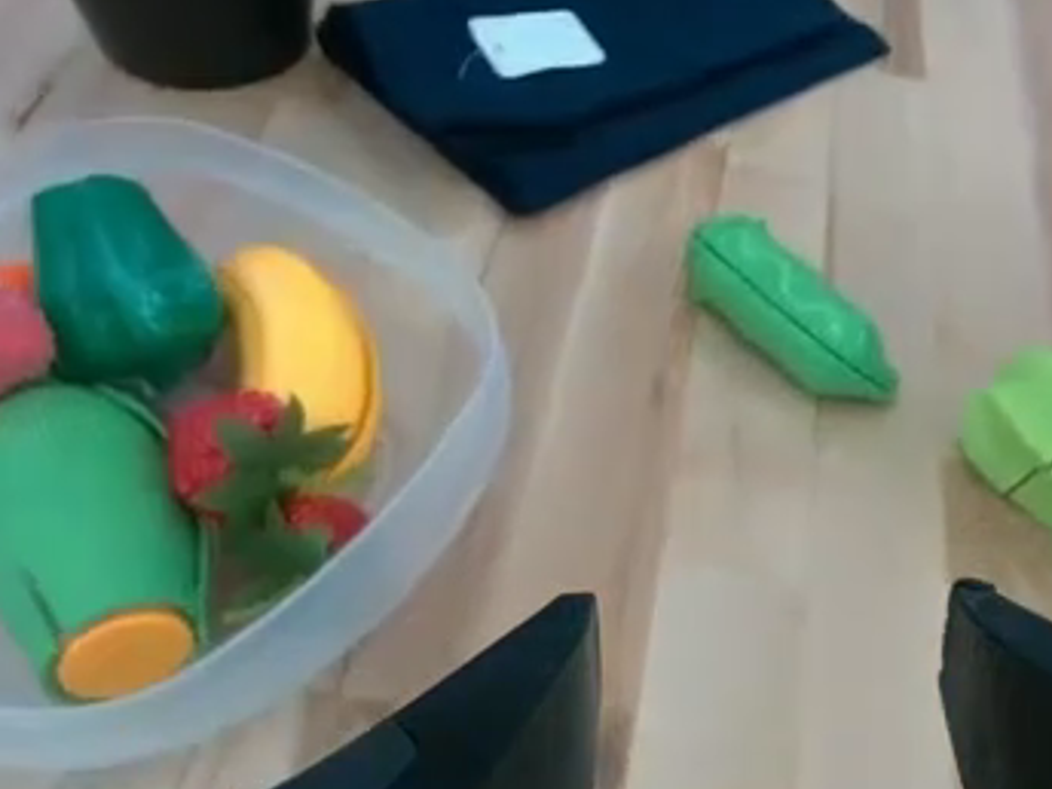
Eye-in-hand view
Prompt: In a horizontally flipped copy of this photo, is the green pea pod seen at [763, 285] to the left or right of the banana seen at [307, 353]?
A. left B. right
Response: A.

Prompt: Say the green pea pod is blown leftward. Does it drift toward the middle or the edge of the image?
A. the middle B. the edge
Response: A.

